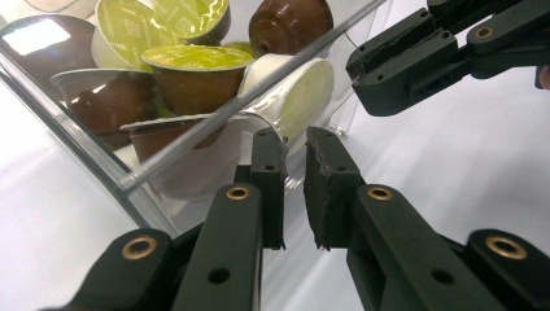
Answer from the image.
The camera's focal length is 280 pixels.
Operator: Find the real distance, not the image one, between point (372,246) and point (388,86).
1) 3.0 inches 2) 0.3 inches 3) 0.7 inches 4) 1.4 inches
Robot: 1
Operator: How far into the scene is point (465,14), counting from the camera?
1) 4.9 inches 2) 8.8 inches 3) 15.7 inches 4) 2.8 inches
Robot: 1
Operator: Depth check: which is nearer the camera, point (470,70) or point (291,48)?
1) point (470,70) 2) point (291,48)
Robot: 1
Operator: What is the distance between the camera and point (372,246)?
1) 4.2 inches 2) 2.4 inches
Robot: 2
